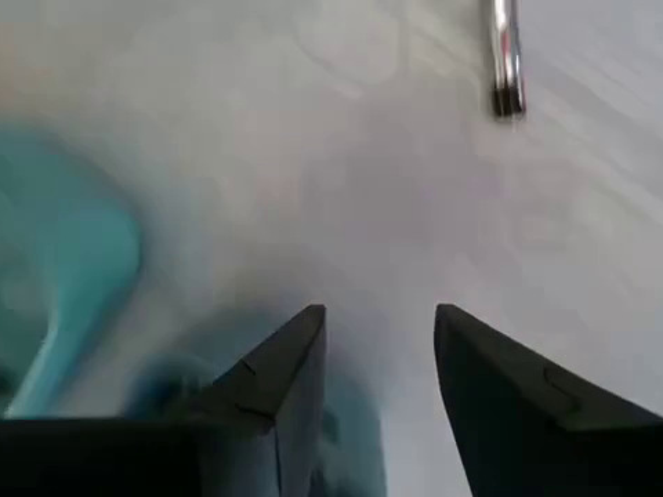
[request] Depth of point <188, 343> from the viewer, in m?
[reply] 0.198
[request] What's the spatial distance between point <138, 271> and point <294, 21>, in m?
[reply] 0.118
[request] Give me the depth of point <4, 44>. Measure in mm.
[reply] 176
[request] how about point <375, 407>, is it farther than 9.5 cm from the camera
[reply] yes
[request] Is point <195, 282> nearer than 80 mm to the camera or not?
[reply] no
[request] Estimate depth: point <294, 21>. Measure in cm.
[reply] 15.4
